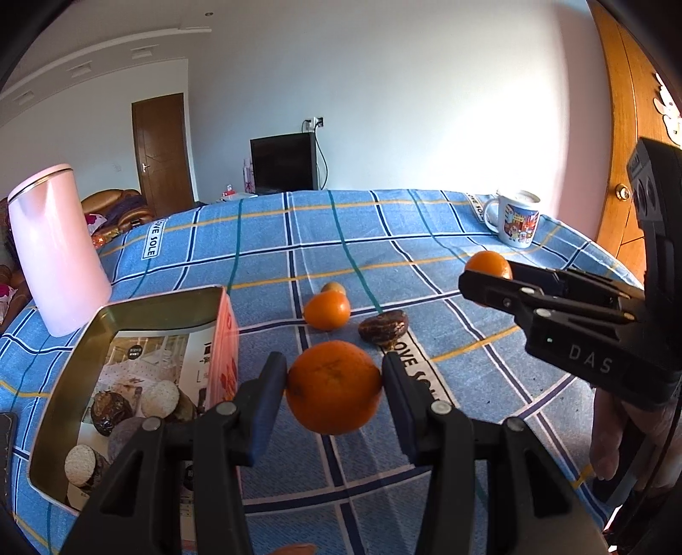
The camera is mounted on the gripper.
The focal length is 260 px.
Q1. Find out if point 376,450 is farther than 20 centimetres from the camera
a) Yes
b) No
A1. b

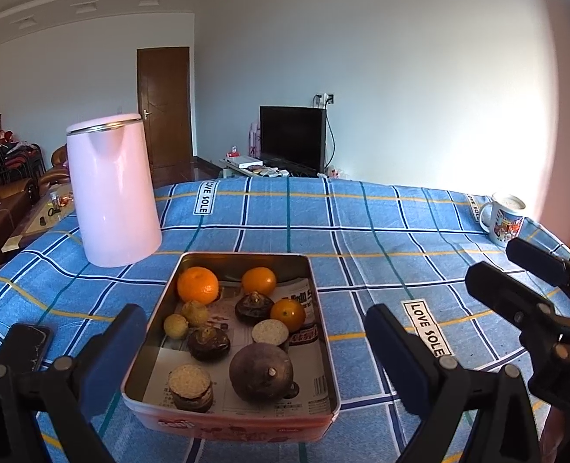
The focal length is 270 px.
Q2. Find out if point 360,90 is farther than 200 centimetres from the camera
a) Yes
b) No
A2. b

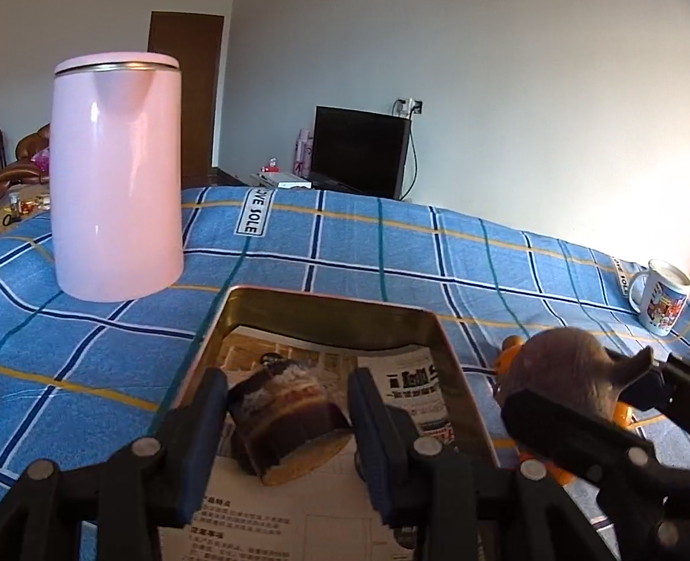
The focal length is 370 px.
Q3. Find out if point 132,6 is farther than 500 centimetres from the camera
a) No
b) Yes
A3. a

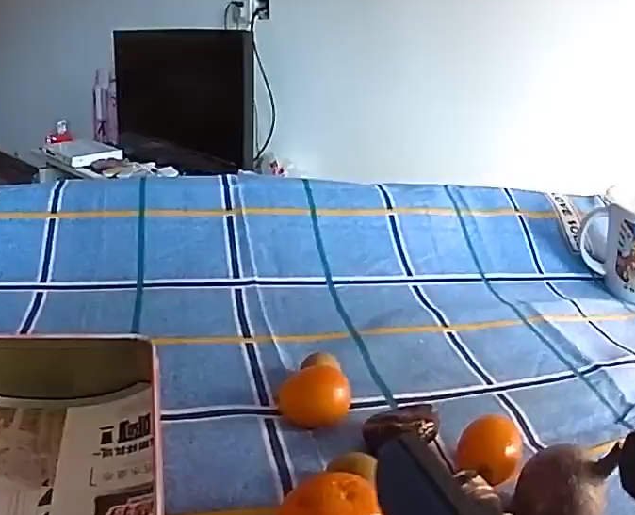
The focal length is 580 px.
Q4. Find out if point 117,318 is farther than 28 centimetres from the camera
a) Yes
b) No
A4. a

